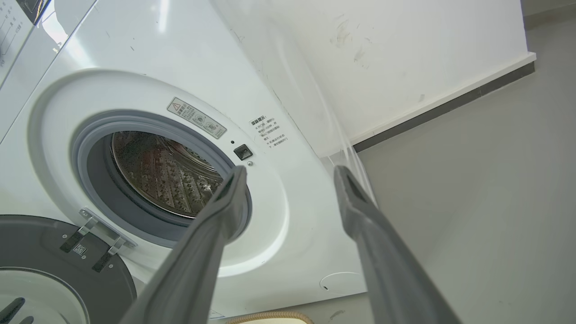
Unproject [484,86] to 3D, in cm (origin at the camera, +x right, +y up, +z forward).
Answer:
(71.0, 25.8, 76.9)

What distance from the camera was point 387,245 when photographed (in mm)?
69

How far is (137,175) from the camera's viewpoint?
58.5 centimetres

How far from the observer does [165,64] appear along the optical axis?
25.9 centimetres

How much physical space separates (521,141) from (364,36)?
0.56 m

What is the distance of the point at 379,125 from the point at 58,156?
96.5cm

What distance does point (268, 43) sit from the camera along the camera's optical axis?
36.4cm

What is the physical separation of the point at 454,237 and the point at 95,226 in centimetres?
82.9

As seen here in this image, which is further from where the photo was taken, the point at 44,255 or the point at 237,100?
the point at 44,255

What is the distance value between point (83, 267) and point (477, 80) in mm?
1254

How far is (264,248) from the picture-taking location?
47.9 cm

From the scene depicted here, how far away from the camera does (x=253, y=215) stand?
427 mm

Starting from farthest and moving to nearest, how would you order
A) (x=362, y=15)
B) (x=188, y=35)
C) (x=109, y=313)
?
(x=362, y=15) → (x=109, y=313) → (x=188, y=35)

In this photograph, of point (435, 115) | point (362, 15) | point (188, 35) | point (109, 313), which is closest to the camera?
point (188, 35)

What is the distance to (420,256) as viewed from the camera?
0.54 m

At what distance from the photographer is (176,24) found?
234mm

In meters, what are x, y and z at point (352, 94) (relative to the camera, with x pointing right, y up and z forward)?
(0.255, 0.250, 0.857)

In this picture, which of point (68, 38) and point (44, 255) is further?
point (44, 255)

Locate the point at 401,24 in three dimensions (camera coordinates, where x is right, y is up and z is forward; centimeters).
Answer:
(37.5, 43.5, 71.0)

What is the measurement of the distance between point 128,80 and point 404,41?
0.81 metres

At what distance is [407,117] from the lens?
0.87 metres

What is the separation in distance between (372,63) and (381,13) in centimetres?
15.1

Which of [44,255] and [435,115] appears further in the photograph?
[435,115]
